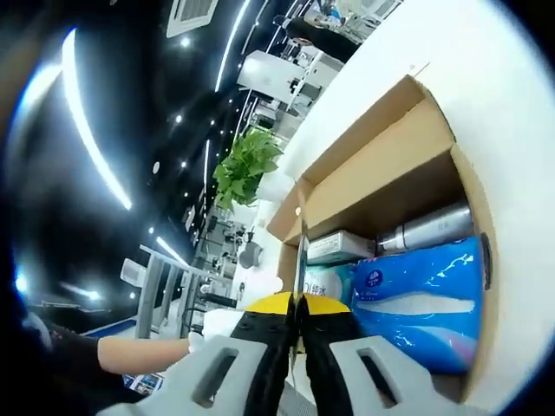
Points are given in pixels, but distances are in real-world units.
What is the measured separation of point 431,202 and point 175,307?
3.792 metres

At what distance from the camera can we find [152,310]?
1717mm

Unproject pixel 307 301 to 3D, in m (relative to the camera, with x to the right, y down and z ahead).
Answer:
(0.009, 0.053, 0.100)

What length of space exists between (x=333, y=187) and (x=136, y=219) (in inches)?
127.99

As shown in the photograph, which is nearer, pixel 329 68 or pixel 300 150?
pixel 300 150

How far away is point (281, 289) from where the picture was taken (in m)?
0.310

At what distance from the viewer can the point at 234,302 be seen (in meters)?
1.054

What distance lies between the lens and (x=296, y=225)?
12.67 inches

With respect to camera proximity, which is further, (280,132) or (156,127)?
(280,132)

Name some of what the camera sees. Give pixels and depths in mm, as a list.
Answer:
- blue soft pack [425, 299]: 97 mm
- small white carton [338, 246]: 208 mm
- metal bottle [429, 227]: 136 mm
- green plant [245, 166]: 669 mm

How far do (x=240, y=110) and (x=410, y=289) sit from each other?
21.461 ft

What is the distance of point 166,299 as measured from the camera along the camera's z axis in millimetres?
2480

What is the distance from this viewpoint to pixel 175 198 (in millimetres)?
3555

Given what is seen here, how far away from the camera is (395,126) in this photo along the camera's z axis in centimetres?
20.7

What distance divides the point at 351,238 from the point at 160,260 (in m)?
2.617

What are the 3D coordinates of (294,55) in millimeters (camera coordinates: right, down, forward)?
(54, -4729, 3983)

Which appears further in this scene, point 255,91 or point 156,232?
point 255,91

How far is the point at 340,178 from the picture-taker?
27.8 centimetres
